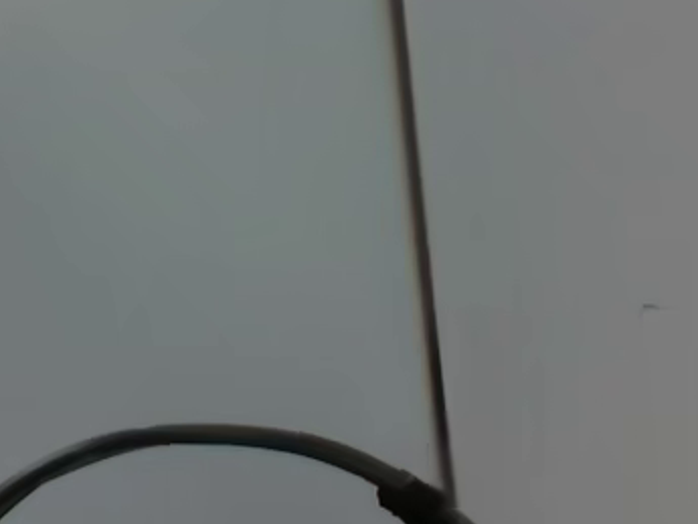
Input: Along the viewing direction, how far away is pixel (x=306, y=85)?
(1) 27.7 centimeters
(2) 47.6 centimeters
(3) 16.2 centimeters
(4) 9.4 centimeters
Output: 2
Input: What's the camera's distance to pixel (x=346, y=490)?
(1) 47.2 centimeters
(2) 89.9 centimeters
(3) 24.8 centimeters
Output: 1
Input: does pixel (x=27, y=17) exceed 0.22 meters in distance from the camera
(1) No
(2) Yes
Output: 2
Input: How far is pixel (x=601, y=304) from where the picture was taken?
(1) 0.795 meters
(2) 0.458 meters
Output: 2
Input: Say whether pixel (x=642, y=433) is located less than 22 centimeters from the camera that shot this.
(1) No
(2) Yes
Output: 1
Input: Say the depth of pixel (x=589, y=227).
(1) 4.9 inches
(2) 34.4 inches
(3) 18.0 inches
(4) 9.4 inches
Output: 3
